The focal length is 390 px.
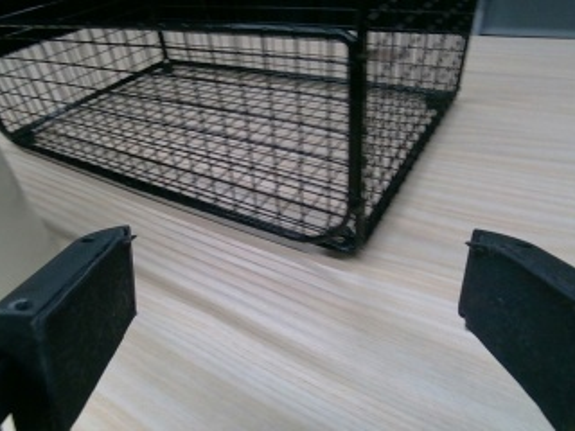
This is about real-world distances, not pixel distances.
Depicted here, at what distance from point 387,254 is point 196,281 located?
9.3 cm

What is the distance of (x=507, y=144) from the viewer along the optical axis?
264 mm

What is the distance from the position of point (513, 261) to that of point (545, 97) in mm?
294

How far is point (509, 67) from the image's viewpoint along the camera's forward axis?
364mm

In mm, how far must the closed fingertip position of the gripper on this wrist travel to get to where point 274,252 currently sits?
87

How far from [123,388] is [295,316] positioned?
0.074 metres

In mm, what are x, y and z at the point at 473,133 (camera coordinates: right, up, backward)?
(127, 56, -277)

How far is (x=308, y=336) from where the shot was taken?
0.160 metres

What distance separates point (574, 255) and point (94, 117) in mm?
367

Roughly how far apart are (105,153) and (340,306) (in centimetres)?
22.5

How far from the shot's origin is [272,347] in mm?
158

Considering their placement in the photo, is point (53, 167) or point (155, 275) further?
point (53, 167)

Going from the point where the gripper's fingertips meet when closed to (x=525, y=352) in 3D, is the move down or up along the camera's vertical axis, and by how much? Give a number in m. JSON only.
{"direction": "down", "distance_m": 0.019}

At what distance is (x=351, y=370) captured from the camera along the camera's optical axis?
148 millimetres

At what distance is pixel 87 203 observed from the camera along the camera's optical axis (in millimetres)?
246

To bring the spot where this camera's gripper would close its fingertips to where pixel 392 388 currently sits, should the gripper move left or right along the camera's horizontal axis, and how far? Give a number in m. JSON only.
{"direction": "right", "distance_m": 0.037}

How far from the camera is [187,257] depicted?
20.0cm

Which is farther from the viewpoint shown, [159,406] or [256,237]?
[256,237]

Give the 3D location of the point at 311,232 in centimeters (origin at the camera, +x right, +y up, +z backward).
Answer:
(1.2, -0.9, -20.7)

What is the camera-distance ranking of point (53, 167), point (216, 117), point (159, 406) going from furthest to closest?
point (216, 117)
point (53, 167)
point (159, 406)

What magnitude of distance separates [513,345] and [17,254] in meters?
0.192

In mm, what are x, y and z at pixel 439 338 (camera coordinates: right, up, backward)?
(59, -48, -157)

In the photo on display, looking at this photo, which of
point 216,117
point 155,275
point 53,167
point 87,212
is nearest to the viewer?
point 155,275

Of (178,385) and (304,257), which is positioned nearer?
(178,385)

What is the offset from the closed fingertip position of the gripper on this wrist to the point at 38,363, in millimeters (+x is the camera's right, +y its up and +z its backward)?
(-38, -16, 56)

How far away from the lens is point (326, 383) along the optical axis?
14.5 centimetres

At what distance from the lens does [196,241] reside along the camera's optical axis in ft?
0.686
